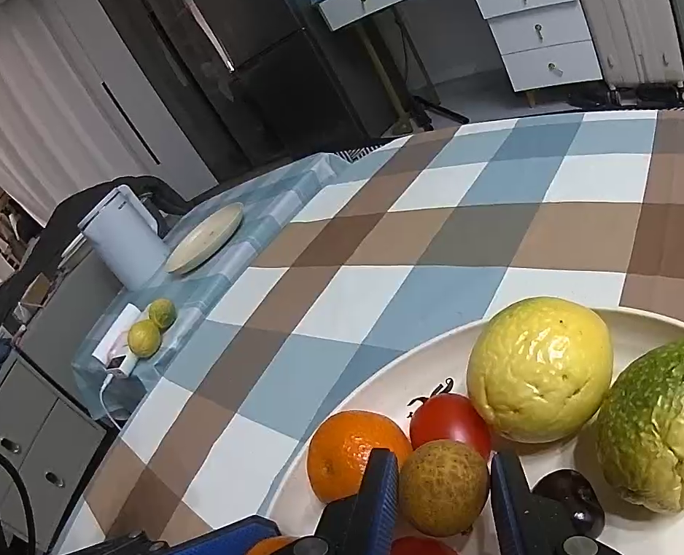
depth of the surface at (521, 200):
248 millimeters
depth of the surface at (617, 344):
123 millimeters
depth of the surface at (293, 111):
2048 millimeters
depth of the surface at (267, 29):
1747 millimeters
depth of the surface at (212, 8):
1814 millimeters
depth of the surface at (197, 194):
2925 millimeters
